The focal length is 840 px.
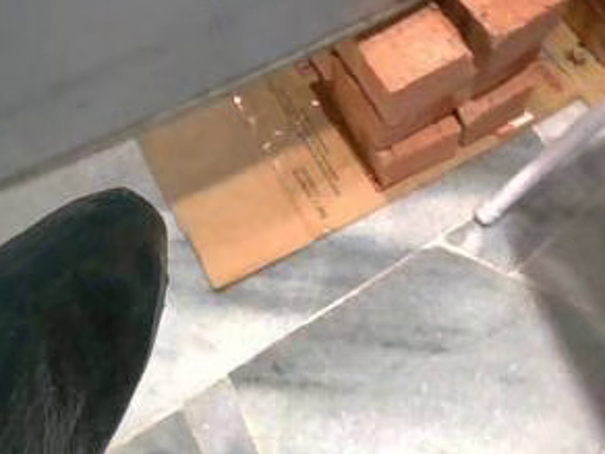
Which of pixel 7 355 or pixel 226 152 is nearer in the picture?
pixel 7 355

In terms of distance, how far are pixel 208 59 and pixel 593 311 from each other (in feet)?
1.579

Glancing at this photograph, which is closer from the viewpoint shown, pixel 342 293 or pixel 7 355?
pixel 7 355

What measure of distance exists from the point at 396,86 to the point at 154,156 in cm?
32.2

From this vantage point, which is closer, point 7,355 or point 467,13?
point 7,355

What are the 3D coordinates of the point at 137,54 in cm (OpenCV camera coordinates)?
(-12.5, -13.1, 64.0)

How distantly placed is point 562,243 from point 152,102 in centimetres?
46.8

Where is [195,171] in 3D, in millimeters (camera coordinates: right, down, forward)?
(-119, -64, 948)

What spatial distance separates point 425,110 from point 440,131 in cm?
4.9

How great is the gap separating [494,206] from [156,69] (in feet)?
1.335

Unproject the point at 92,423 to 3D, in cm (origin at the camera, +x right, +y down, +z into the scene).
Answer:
(-2.1, 2.0, 8.5)

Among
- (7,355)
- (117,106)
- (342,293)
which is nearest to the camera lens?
(7,355)

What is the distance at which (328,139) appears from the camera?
955 millimetres

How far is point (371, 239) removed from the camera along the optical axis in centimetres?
91.1

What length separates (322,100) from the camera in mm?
972

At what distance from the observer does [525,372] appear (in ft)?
2.792

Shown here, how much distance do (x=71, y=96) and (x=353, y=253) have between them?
372 millimetres

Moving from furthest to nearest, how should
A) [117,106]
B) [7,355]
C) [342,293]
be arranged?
[342,293] > [117,106] > [7,355]

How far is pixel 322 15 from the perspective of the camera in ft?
2.370

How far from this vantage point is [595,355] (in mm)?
855

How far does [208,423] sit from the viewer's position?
33.34 inches

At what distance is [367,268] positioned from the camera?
35.41 inches

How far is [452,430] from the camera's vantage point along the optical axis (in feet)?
2.735
